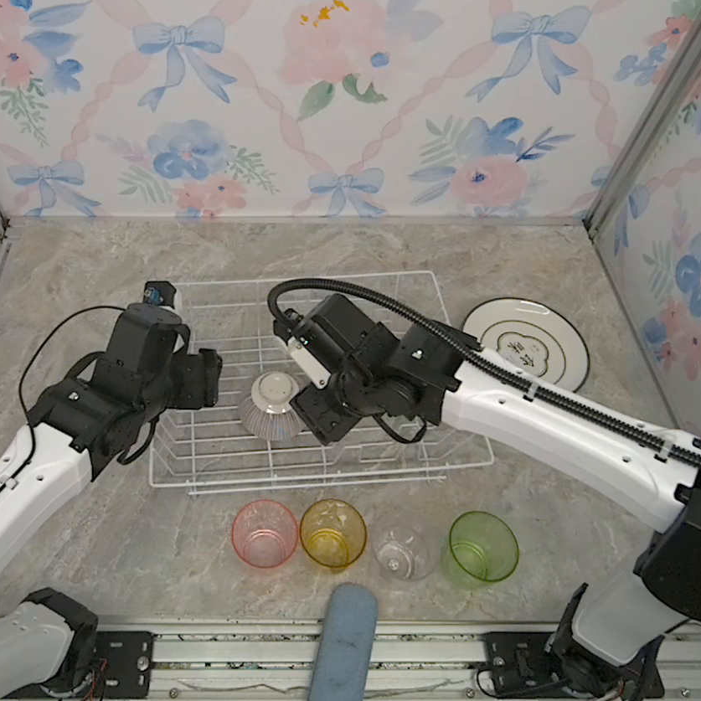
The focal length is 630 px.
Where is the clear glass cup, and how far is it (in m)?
(408, 550), 0.834 m
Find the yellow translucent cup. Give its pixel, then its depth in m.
(332, 531), 0.849 m
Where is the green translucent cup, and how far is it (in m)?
(481, 548), 0.837 m
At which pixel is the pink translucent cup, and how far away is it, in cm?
(265, 533), 85.3 cm
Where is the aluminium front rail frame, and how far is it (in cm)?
(64, 675), 66.1 cm
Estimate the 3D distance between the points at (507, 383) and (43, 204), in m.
1.003
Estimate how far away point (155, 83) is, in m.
1.035
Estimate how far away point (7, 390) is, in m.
0.998
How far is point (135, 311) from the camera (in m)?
0.610
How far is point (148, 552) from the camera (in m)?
0.843
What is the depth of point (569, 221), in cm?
125.9
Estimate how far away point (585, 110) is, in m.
1.077
